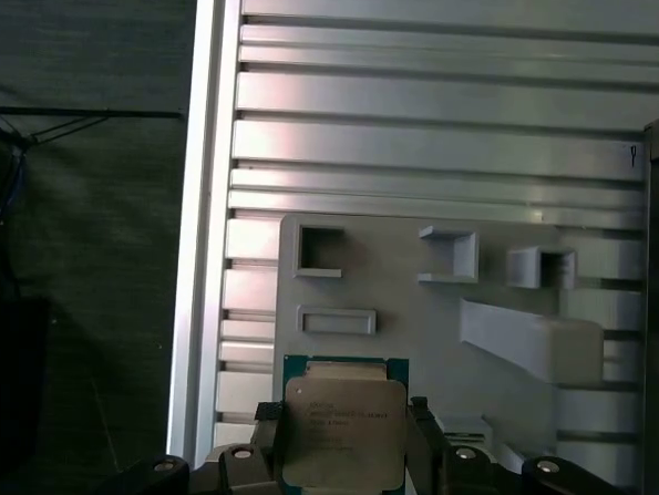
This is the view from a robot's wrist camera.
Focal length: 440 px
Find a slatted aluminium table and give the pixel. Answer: (431,110)
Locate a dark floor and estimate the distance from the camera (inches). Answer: (78,255), 46.9 inches
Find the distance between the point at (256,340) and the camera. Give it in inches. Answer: 13.6
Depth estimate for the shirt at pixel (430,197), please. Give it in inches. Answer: not in the image
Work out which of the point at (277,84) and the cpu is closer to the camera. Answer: cpu
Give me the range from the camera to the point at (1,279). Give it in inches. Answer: 45.8
